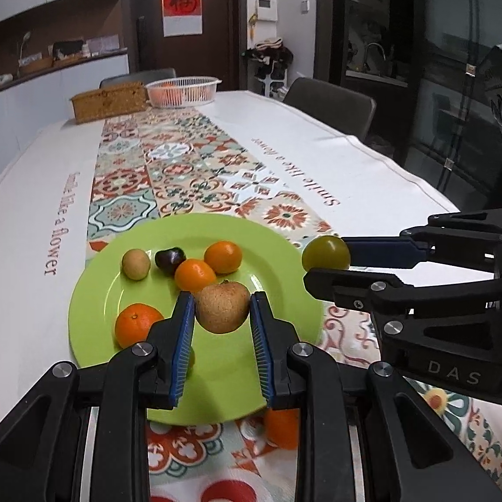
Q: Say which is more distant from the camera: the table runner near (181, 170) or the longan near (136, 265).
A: The table runner.
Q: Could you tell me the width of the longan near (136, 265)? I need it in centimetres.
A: 2.8 centimetres.
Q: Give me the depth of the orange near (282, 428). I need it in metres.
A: 0.125 metres.
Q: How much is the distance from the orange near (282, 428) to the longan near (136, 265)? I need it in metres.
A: 0.181 metres.
